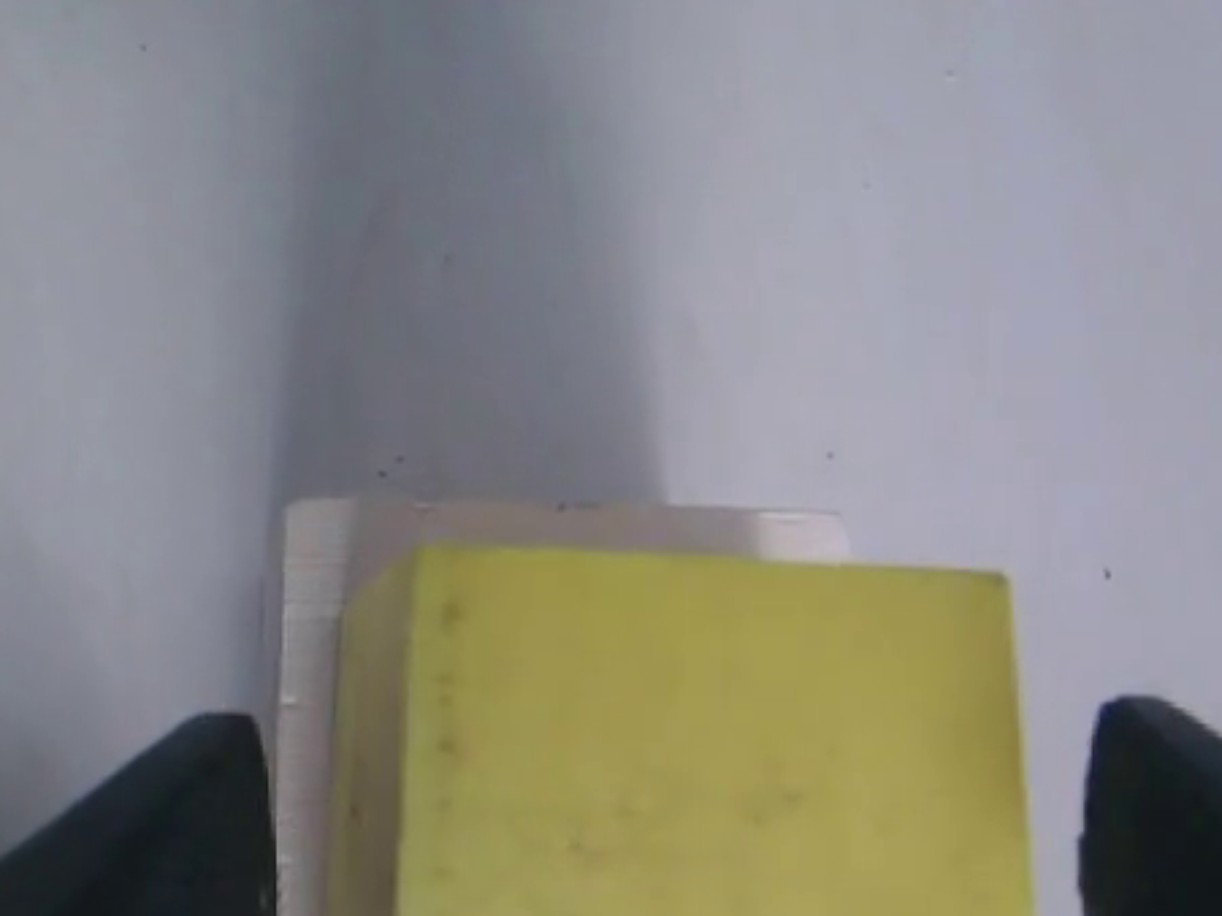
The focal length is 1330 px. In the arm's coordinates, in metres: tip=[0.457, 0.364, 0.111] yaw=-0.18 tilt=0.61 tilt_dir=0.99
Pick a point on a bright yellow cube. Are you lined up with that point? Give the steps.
Bright yellow cube: at (681, 841)
Going straight down, the gripper lands at: (679, 808)
Gap right in the picture ≈ 0.001 m
Gap up in the picture ≈ -0.003 m
Picture right, in the arm's axes = (cos(yaw), sin(yaw)) = (cos(-0.18), sin(-0.18)) = (0.984, -0.179)
Picture up, in the arm's axes = (-sin(yaw), cos(yaw)) = (0.179, 0.984)
Move = gap right * picture right + gap up * picture up = 0.001 * (0.984, -0.179) + (-0.003) * (0.179, 0.984) = (0.000, -0.003) m
New position = tip + move = (0.457, 0.364) + (0.000, -0.003) = (0.457, 0.361) m
Distance to move = sqrt(0.000^2 + (-0.003)^2) = 0.003 m
Lined up (within 0.02 m)? 0.003 < 0.02, so yes
